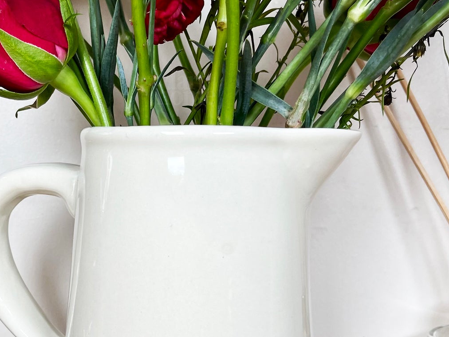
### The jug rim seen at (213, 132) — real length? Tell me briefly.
116mm, roughly.

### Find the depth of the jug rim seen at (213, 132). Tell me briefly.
397mm or so.

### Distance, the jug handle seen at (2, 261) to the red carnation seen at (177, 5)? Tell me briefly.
Straight line: 147mm.

